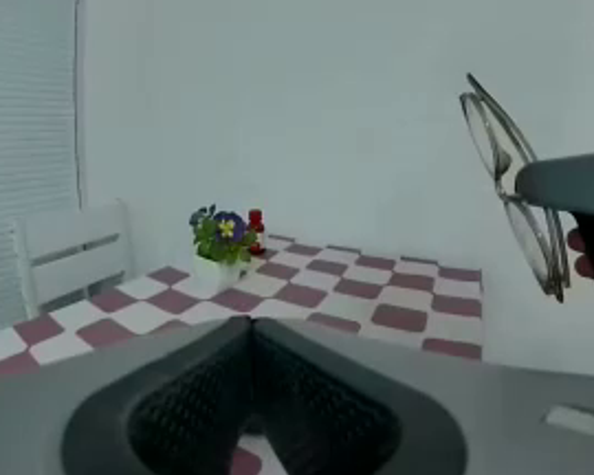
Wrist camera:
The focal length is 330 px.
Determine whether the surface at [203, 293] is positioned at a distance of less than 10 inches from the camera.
no
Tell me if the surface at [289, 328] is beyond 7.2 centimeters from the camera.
yes
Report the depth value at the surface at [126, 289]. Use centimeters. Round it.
The depth is 58 centimeters.
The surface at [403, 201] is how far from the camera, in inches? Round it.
30 inches.
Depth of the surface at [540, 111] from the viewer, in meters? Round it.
Somewhere near 0.58 meters.
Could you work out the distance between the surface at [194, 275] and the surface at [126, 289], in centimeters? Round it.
Close to 14 centimeters.
